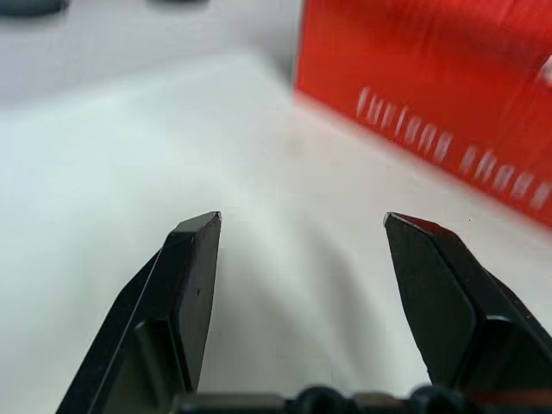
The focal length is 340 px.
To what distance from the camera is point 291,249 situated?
13.6 centimetres

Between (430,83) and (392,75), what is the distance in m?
0.019

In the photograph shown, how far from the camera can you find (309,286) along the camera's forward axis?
126 mm

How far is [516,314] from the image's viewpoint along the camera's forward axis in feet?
0.201

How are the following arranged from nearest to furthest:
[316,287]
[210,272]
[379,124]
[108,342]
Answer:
1. [108,342]
2. [210,272]
3. [316,287]
4. [379,124]

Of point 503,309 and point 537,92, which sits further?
point 537,92

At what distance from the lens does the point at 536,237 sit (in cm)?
15.4

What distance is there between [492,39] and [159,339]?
15.4 cm

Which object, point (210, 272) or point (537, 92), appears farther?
point (537, 92)

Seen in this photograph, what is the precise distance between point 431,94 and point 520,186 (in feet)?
0.193

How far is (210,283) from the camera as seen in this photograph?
0.093 meters

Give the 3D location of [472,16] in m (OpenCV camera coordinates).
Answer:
(0.076, -0.074, 0.131)

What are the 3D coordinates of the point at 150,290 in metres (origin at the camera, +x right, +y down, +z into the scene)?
(-0.024, 0.016, 0.065)

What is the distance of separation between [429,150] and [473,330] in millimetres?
132

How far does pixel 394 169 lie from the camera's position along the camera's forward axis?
180 millimetres

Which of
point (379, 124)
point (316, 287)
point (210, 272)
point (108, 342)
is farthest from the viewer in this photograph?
point (379, 124)

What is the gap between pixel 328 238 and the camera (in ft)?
0.460

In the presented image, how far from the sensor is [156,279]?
0.067 meters

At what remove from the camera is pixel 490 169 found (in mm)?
160

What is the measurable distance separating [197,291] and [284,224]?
0.238ft

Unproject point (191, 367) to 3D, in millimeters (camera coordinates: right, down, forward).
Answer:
(-17, 32, 69)

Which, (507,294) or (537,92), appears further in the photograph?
(537,92)

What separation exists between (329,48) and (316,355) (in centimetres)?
15.3
